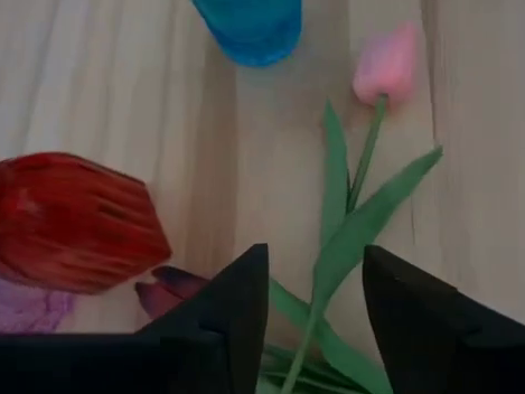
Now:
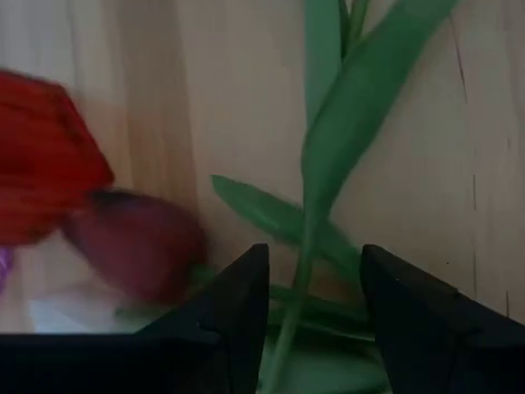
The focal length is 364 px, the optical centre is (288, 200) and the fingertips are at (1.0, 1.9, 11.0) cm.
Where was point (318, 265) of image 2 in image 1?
[313, 343]
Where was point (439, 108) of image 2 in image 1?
[399, 251]
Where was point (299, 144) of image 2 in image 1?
[311, 264]
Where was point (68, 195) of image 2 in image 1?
[136, 264]
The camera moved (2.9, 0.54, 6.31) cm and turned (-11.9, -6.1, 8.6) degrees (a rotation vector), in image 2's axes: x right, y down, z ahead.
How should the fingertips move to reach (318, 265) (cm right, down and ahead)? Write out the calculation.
Same point in image 1: (313, 343)
Lens distortion: small
Corrected for the turn = (313, 343) rotated by (11.9, 6.1, -8.6) degrees = (365, 255)
Parallax in x = 365 - 318 = 47 px
Pixels from centre = 365 - 288 = 77 px
Depth = (focal length * move right - pixels from centre * move ahead) / parallax = (364 * 2.9 - 77 * 6.31) / 47 = (1055.6 - 485.87) / 47 = 569.73 / 47 = 12.1 cm
Right of the camera = (x - centre x) * depth / focal length = (318 - 288) * 12.1 / 364 = 1.0 cm
Down from the camera = (y - centre y) * depth / focal length = (265 - 200) * 12.1 / 364 = 2.2 cm
Offset = (right, down, depth) - fingertips = (1.0, 2.2, 12.1) - (1.0, 1.9, 11.0) = (0.0, 0.3, 1.1) cm
Between the fingers? maybe
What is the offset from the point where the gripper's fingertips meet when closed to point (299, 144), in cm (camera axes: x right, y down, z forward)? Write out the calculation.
Same point in image 1: (311, 264)
Lens distortion: small
Corrected for the turn = (311, 264) rotated by (11.9, 6.1, -8.6) degrees = (353, 181)
Parallax in x = 353 - 299 = 54 px
Pixels from centre = 353 - 288 = 65 px
Depth = (focal length * move right - pixels from centre * move ahead) / parallax = (364 * 2.9 - 65 * 6.31) / 54 = (1055.6 - 410.15) / 54 = 645.45 / 54 = 12.0 cm
Right of the camera = (x - centre x) * depth / focal length = (299 - 288) * 12.0 / 364 = 0.4 cm
Down from the camera = (y - centre y) * depth / focal length = (144 - 200) * 12.0 / 364 = -1.8 cm
Offset = (right, down, depth) - fingertips = (0.4, -1.8, 12.0) - (1.0, 1.9, 11.0) = (-0.6, -3.7, 1.0) cm
Between the fingers? no
